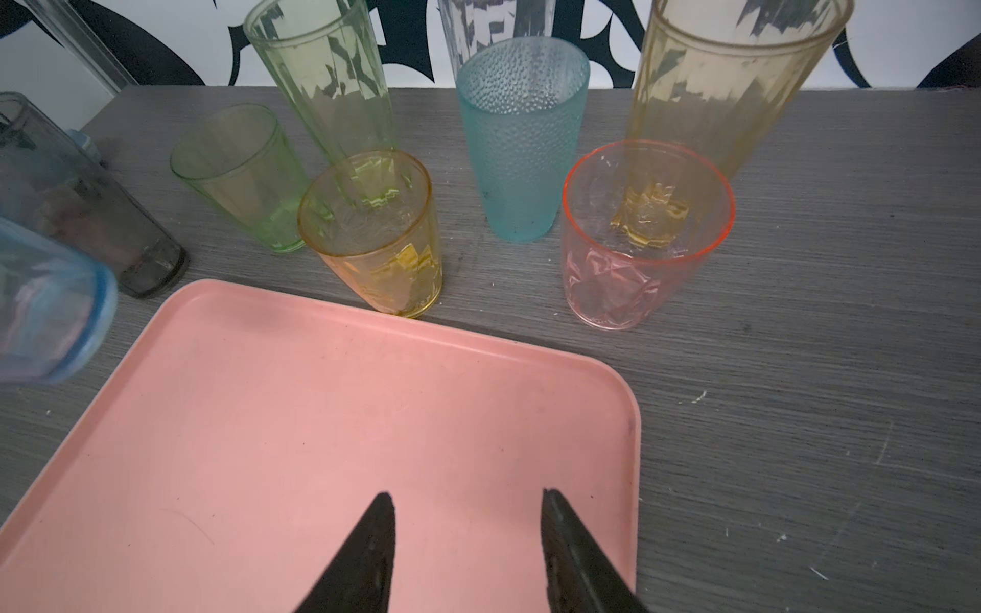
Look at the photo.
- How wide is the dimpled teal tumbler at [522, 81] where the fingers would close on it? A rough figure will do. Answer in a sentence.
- To fit around the dimpled teal tumbler at [522, 81], the fingers should spread 7 cm.
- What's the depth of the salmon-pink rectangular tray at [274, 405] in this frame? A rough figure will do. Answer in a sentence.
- Seen from the camera, the salmon-pink rectangular tray at [274, 405] lies at a depth of 25 cm.
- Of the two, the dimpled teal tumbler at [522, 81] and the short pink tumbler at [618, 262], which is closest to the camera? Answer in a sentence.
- Checking the dimpled teal tumbler at [522, 81] against the short pink tumbler at [618, 262], the one with less depth is the short pink tumbler.
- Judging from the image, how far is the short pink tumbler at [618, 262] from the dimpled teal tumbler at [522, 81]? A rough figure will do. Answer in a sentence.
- The vector from the short pink tumbler at [618, 262] to the dimpled teal tumbler at [522, 81] has a length of 15 cm.
